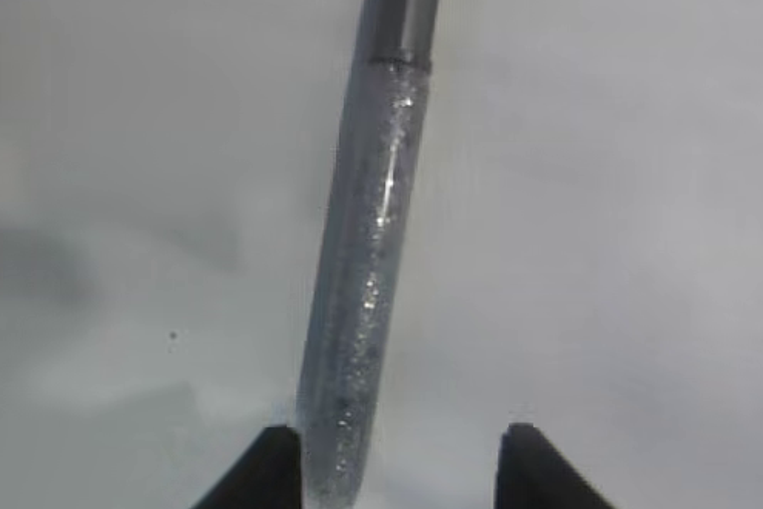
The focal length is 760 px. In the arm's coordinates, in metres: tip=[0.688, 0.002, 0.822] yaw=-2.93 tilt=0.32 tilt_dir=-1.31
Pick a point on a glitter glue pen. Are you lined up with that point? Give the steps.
Glitter glue pen: pixel (363, 304)
Going straight down, the gripper lands at: (401, 403)
Gap right in the image ~ -0.009 m
Gap up in the image ~ 0.023 m
Image right, in the arm's axes = (cos(yaw), sin(yaw)) = (cos(-2.93), sin(-2.93)) = (-0.978, -0.210)
Image up, in the arm's axes = (-sin(yaw), cos(yaw)) = (0.210, -0.978)
Move = gap right * image right + gap up * image up = -0.009 * (-0.978, -0.210) + 0.023 * (0.210, -0.978) = (0.014, -0.021) m
Target = tip + move = (0.688, 0.002) + (0.014, -0.021) = (0.702, -0.019) m
Distance to move = sqrt(0.014**2 + (-0.021)**2) = 0.025 m
Lined up (within 0.02 m)? 0.025 >= 0.02, so no
